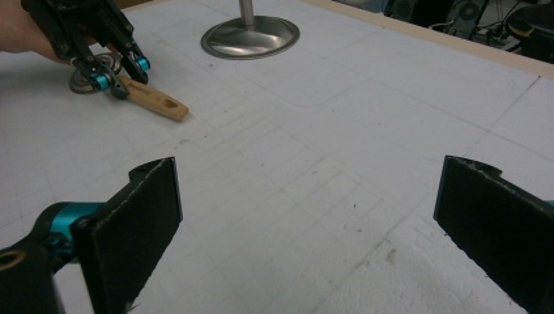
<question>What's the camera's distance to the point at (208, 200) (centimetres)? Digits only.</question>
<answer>22.0</answer>
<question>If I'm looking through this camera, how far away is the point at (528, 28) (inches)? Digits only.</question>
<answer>34.0</answer>
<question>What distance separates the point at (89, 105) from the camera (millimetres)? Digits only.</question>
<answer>323</answer>
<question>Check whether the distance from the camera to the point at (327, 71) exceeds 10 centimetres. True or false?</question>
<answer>True.</answer>
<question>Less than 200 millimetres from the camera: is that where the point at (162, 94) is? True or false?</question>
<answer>False.</answer>
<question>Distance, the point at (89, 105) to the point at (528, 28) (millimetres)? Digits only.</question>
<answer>1169</answer>
